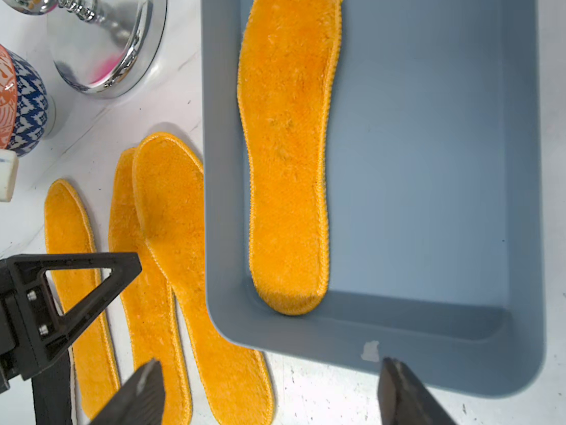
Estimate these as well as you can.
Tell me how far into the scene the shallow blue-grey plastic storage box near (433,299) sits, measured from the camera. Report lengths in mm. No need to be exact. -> 205 mm
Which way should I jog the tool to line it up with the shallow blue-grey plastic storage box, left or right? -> right
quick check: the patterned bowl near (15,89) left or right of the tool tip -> left
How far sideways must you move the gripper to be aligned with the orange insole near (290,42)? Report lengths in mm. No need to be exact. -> right by 10 mm
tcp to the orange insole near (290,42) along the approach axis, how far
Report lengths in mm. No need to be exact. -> 189 mm
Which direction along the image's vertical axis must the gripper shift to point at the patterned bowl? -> up
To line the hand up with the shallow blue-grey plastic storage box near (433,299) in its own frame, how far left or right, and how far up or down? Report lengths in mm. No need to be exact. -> right by 95 mm; down by 60 mm
